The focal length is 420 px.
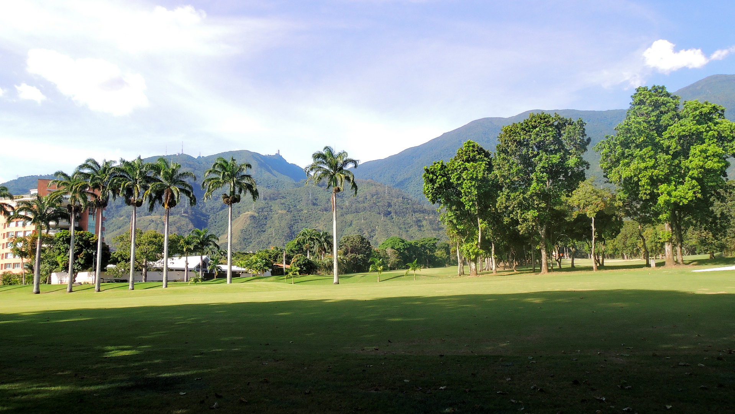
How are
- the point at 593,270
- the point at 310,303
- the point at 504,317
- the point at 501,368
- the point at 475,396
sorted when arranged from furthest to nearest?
1. the point at 593,270
2. the point at 310,303
3. the point at 504,317
4. the point at 501,368
5. the point at 475,396

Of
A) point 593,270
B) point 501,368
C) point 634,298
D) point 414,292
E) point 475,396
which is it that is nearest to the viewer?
point 475,396

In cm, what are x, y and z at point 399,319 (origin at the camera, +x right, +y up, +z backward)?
(120, -420, -1566)

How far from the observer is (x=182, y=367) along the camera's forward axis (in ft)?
27.1

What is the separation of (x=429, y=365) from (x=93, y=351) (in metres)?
7.82

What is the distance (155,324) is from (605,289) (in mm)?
24085

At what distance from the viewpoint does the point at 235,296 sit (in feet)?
112

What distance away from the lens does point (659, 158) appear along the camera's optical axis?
48500mm

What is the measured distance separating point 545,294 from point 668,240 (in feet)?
122

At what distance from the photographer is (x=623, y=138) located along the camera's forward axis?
52.1 metres

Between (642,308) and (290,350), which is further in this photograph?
(642,308)

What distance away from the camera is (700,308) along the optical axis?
15297 millimetres

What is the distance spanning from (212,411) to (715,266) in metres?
58.0

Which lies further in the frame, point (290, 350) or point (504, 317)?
point (504, 317)

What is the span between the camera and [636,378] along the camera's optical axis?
728cm

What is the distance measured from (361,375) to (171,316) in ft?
45.0

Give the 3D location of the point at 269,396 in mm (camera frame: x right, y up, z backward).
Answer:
(-1554, -2990, -6605)

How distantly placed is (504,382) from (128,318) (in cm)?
1619

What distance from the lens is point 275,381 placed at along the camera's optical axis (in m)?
7.36

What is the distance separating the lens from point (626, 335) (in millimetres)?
11039

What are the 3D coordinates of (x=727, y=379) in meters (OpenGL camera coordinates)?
(6.03, -2.89, -7.00)

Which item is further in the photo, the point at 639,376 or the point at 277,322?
the point at 277,322

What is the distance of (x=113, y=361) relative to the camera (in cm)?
875
